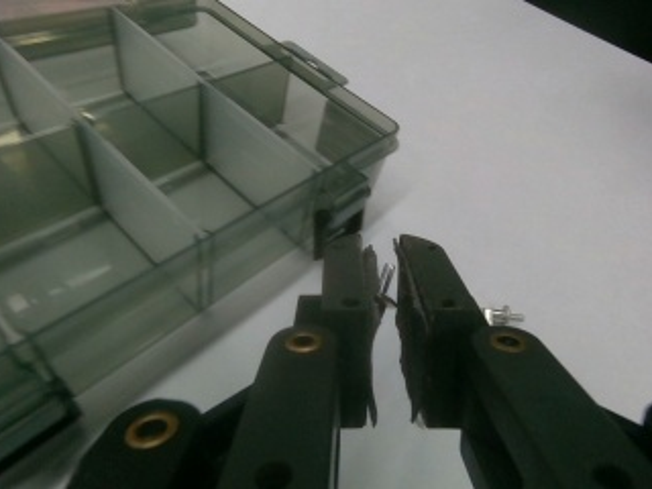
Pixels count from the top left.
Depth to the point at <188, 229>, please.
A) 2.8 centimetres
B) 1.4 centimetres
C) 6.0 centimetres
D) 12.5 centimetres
D) 12.5 centimetres
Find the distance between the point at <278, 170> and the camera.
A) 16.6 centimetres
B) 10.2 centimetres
A) 16.6 centimetres
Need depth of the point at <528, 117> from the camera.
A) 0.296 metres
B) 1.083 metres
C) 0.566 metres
A) 0.296 metres
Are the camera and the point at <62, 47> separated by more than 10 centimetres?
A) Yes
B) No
A) Yes
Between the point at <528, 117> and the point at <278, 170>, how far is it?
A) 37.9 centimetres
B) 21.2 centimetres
B) 21.2 centimetres
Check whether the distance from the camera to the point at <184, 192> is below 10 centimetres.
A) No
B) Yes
A) No
